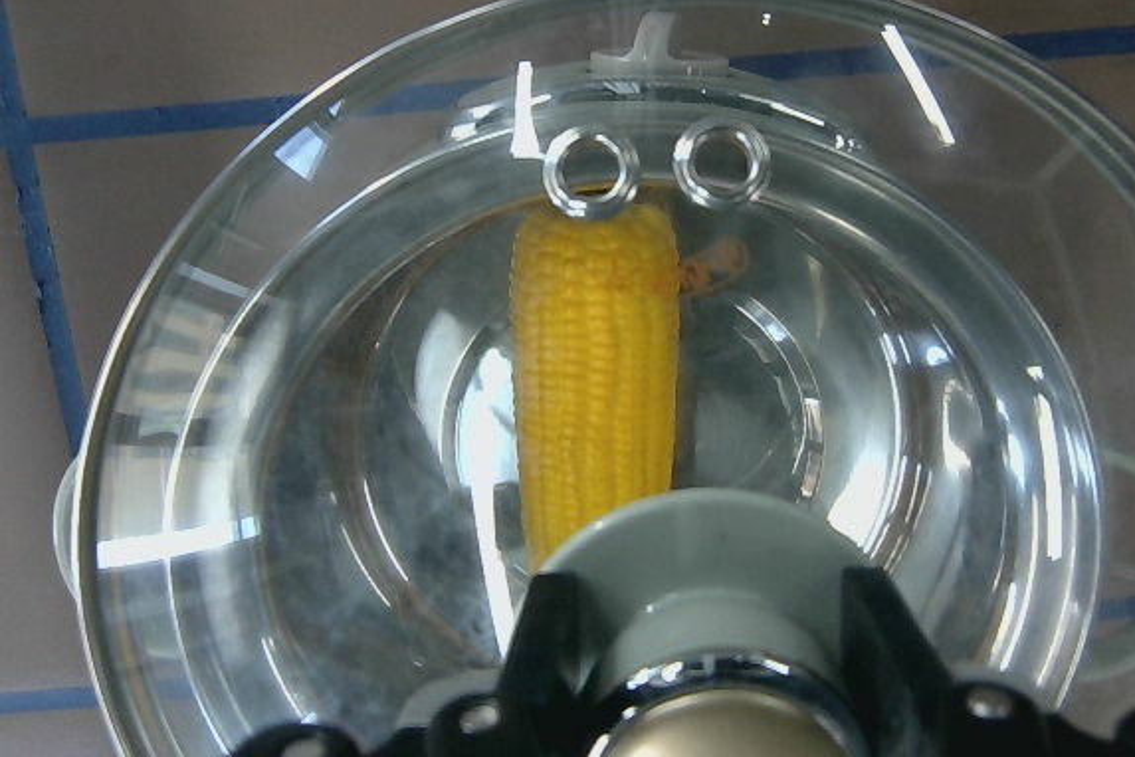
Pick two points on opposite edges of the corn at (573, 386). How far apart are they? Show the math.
True span ≈ 4.8 cm
Edges: (513, 388), (674, 383)
Span in pixels = √((674 − 513)² + (388 − 383)²) = 161 px
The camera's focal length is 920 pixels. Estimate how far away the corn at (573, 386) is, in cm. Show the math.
Distance from the camera = focal length × true span ÷ span in pixels = 920 × 4.8 ÷ 161 = 27.4 cm
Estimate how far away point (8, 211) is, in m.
0.340
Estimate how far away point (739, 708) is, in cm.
12.5
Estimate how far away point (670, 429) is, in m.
0.278
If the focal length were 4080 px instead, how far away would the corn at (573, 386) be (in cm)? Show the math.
Distance from the camera = focal length × true span ÷ span in pixels = 4080 × 4.8 ÷ 161 = 121.6 cm
